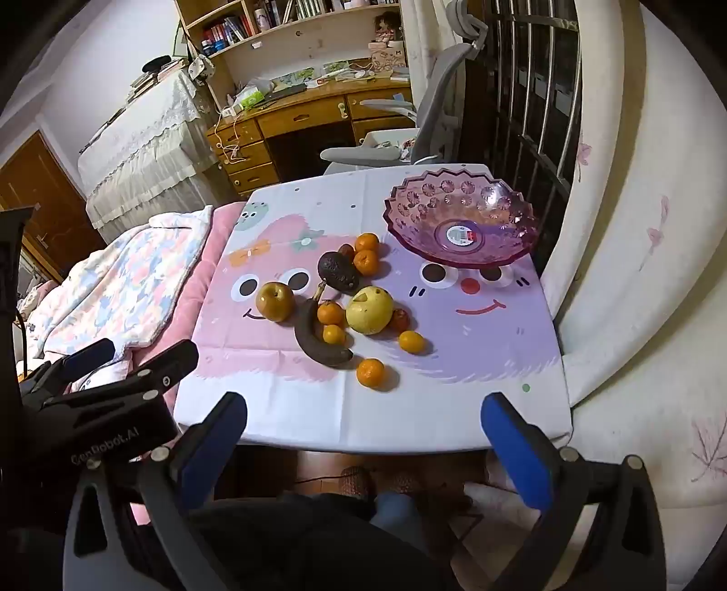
Q1. How far away does pixel (303, 199) sit from the point where this was shot? No need to be exact.
A1. about 64cm

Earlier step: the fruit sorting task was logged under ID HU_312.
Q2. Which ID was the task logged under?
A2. HU_312

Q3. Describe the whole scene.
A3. A table with a cartoon-face tablecloth holds scattered fruit and a clear pink bowl, with black gripper parts in the foreground. Behind it are a wooden desk, a grey office chair and shelves of books. A bed with a patterned blanket is on the left, and pale curtains hang on the right.

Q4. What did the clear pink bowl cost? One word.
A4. Unknown

Q5. At what distance from the camera does the reddish fruit at (401, 319) appear? No need to be exact.
A5. about 40cm

Q6. How far off is the point at (369, 310) from whoever took this picture? No need to be exact.
A6. about 37cm

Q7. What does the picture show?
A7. Black gripper arms reach toward a table with assorted fruit and a clear pink bowl in a home room.

